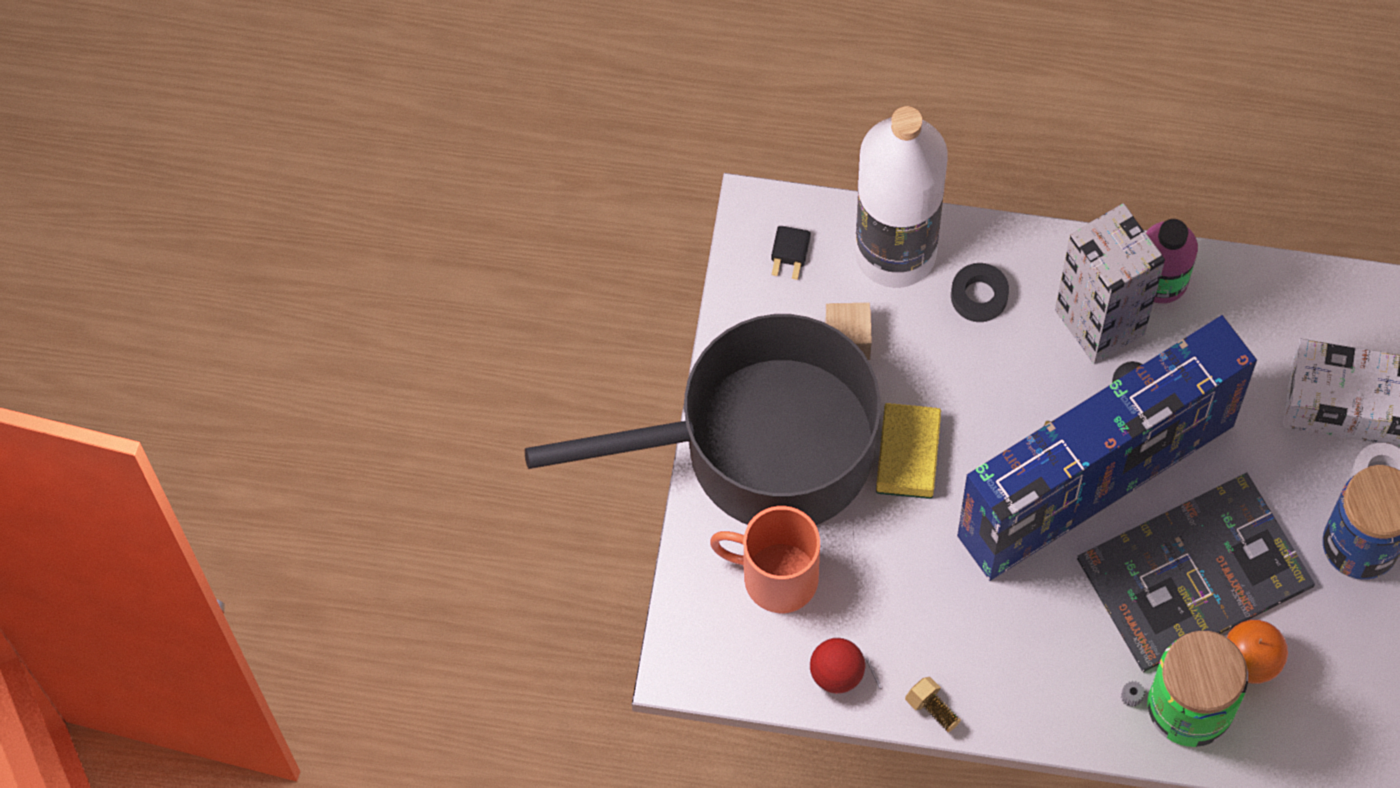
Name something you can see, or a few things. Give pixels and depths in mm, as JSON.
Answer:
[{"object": "bolt", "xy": [931, 703], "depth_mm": 3357}, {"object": "gear", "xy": [1132, 698], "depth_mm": 3357}]

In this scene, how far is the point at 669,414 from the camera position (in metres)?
4.414

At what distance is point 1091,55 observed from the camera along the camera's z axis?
4.600 meters

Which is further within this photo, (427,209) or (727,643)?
(427,209)

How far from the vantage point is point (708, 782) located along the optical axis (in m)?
4.226

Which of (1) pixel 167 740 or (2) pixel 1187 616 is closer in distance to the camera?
(2) pixel 1187 616

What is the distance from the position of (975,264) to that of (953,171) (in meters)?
1.014

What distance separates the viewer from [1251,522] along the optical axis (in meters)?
3.436

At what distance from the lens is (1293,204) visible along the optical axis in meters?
4.510

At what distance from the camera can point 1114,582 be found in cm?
341.4

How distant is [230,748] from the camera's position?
4162mm

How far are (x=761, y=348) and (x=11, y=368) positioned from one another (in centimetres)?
138.4

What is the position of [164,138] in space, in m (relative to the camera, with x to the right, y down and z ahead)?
(-0.737, -0.352, 4.581)

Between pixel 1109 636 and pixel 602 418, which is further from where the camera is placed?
pixel 602 418

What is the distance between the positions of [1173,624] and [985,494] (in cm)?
27.7

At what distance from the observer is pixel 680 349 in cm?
444.8

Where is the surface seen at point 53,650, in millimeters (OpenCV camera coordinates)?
(-765, 303, 3938)

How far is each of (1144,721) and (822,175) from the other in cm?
136.0
